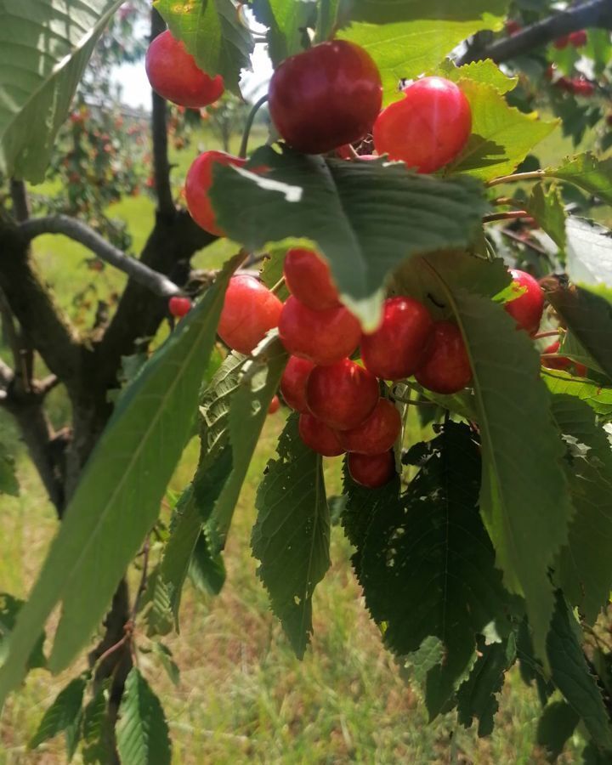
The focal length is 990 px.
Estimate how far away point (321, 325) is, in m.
0.22
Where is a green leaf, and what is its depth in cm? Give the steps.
Position in the image: (515, 452)
Opposite edges: (487, 299), (541, 654)
Span in the image = √((541 − 487)² + (654 − 299)²) = 359 px
Real span ≈ 7.9 cm
Distance = focal length × real span ÷ span in the image = 990 × 7.9 ÷ 359 = 21.8 cm
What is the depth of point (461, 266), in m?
0.23
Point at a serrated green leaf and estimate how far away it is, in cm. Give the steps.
Position in the image: (435, 562)
Opposite edges: (430, 715), (445, 424)
Span in the image = √((445 − 430)² + (715 − 424)²) = 291 px
Real span ≈ 7.9 cm
Distance = focal length × real span ÷ span in the image = 990 × 7.9 ÷ 291 = 26.9 cm
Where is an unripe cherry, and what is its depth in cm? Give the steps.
Position in the image: (425, 125)
Opposite edges: (378, 153), (465, 97)
Span in the image = √((465 − 378)² + (153 − 97)²) = 103 px
Real span ≈ 2.3 cm
Distance = focal length × real span ÷ span in the image = 990 × 2.3 ÷ 103 = 22.1 cm
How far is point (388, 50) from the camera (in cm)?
22.6
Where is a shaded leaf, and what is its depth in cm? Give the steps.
Position in the image: (292, 534)
Opposite edges: (292, 415), (299, 658)
Span in the image = √((299 − 292)² + (658 − 415)²) = 243 px
Real span ≈ 6.9 cm
Distance = focal length × real span ÷ span in the image = 990 × 6.9 ÷ 243 = 28.1 cm
